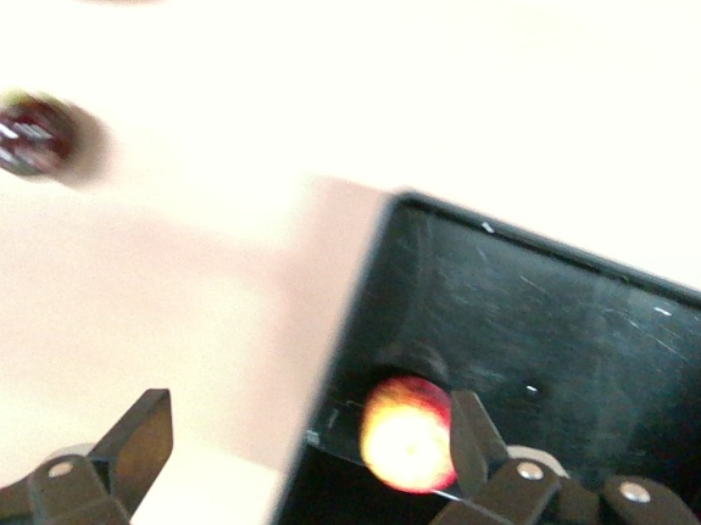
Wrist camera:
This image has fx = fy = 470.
1. How far above or below the gripper's pointing line does the dark fruit sit in the in-hand camera, in millimeters? Roughly is fine. Digits only. Use signs: + is down.
-118
2. Compute the distance along the gripper's forward axis from the finger tips to the dark fruit. I need it in millimeters. Roughly is fine. Digits only.
174
3. Which way is the dark fruit, left or right of the gripper jaws?
left
4. How far are the tips of the gripper jaws from the box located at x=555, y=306, in millimeters? Roughly is fine. Digits only.
256
